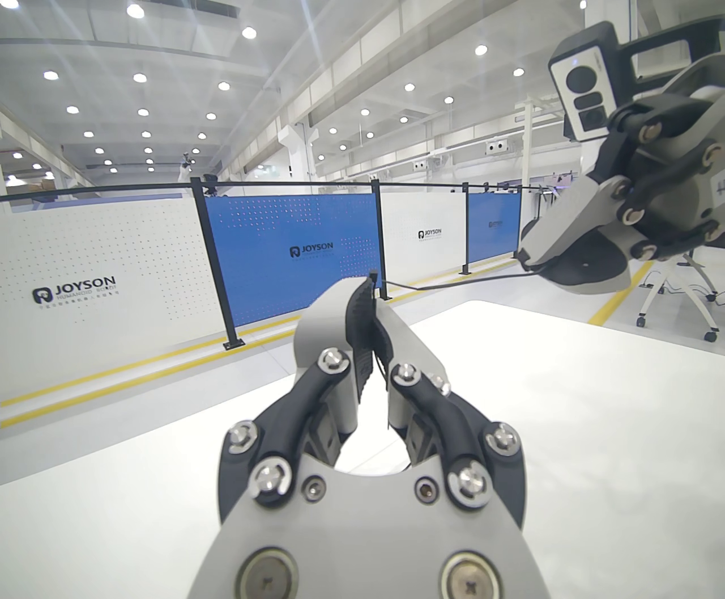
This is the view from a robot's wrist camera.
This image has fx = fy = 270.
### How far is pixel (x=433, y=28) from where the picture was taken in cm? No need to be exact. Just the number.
392

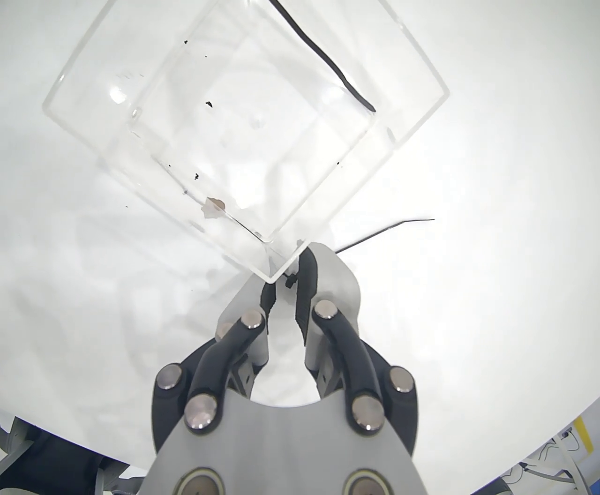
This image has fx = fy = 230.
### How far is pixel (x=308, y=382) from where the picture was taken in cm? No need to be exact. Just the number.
17

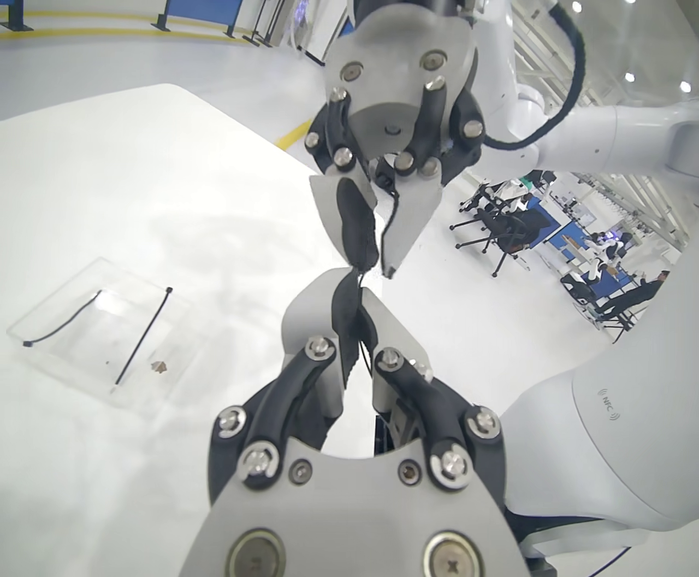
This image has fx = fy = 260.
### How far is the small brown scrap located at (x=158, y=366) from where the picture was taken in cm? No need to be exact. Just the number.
24

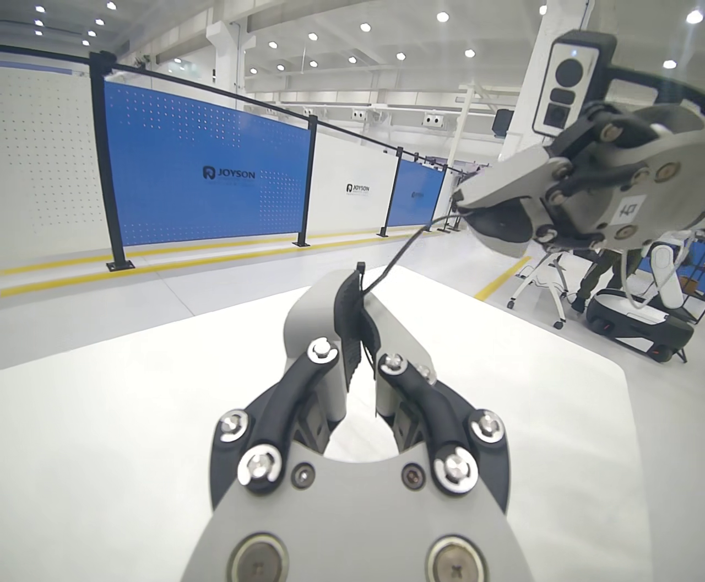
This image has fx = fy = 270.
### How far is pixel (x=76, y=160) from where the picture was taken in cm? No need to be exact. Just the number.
133

